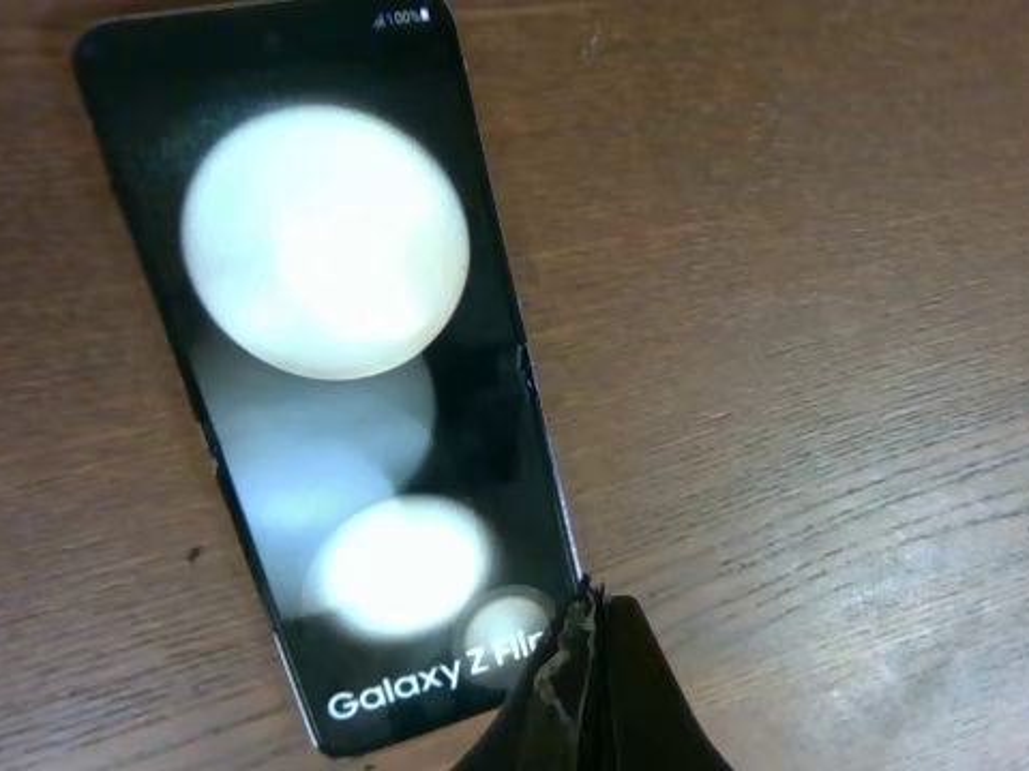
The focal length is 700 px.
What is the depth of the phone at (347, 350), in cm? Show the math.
Actual size ≈ 7.2 cm
Edges: (190, 402), (514, 296)
Apparent size = √((514 − 190)² + (402 − 296)²) = 341 px
Distance from the camera = focal length × actual size ÷ apparent size = 700 × 7.2 ÷ 341 = 14.8 cm
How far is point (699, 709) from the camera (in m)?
0.199
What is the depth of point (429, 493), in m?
0.161
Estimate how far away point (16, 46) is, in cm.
13.1
